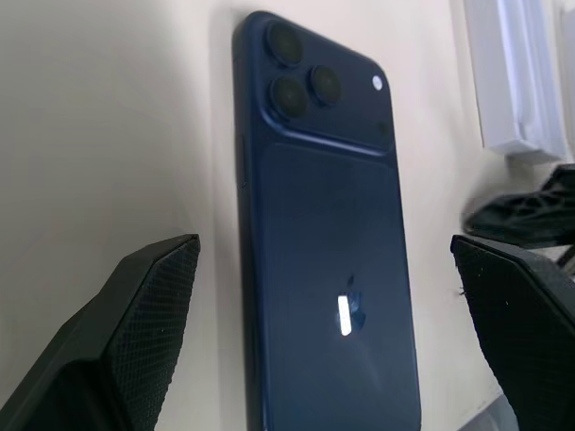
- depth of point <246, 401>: 0.11 m
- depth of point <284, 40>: 0.12 m
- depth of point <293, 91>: 0.12 m
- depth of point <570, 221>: 0.19 m
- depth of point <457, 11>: 0.23 m
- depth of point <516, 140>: 0.23 m
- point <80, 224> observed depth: 0.09 m
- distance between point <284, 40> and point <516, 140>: 0.18 m
